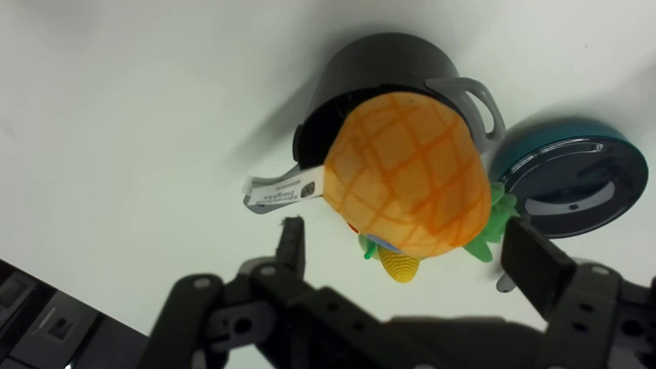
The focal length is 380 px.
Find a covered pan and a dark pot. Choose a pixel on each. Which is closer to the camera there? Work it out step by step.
Covered pan: pixel (569, 179), depth ≈ 30.4 cm
Dark pot: pixel (392, 62), depth ≈ 22.6 cm
Compare the depths: 22.6 < 30.4
Closer: dark pot
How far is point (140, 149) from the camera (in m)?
0.381
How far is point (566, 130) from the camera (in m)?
0.295
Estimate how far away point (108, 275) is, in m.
0.542
